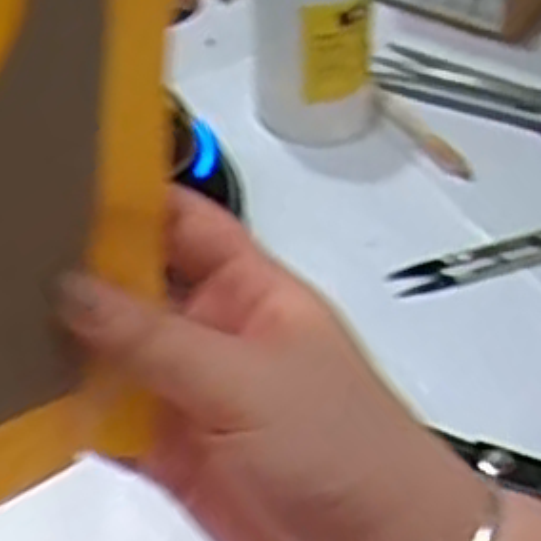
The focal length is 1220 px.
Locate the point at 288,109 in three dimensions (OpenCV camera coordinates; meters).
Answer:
(0.011, -0.102, 0.768)

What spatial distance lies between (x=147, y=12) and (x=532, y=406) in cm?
39.1

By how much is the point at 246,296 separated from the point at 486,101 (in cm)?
50.2

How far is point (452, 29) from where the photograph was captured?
0.859 meters

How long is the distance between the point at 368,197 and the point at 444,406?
0.154m

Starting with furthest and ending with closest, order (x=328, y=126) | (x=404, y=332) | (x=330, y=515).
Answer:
(x=328, y=126)
(x=404, y=332)
(x=330, y=515)

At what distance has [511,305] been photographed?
2.128ft

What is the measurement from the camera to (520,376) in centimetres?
65.2

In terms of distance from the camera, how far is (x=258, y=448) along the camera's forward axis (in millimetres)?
330

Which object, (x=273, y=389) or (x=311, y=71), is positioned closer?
(x=273, y=389)

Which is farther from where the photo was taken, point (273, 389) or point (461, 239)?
point (461, 239)

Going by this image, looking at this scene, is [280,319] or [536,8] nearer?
[280,319]

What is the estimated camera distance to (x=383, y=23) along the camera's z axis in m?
0.877

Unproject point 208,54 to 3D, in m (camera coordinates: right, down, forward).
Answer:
(-0.044, -0.155, 0.870)

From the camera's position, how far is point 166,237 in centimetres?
36.3

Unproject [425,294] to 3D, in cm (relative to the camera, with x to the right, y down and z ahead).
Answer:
(8.6, 1.3, 67.6)

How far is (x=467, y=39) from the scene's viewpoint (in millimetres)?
852

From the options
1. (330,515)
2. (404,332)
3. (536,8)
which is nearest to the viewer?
(330,515)

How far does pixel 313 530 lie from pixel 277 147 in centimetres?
48.3

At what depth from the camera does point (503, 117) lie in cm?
80.7

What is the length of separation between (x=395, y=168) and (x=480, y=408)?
0.175m

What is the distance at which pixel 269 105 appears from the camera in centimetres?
78.9
